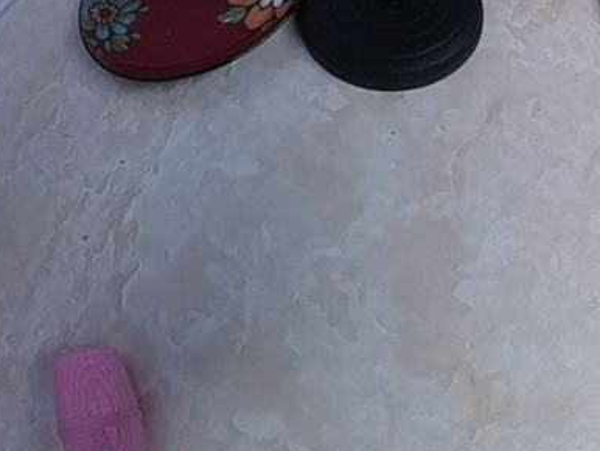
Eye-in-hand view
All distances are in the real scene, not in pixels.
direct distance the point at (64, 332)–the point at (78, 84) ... 16.2 centimeters
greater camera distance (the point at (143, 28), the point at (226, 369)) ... the point at (143, 28)
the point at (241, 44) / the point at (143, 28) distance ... 7.7 centimeters
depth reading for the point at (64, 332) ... 29.6 centimeters
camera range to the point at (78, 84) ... 34.1 centimeters
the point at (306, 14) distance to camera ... 30.7 centimeters
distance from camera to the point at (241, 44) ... 30.7 centimeters
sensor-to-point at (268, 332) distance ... 27.6 centimeters
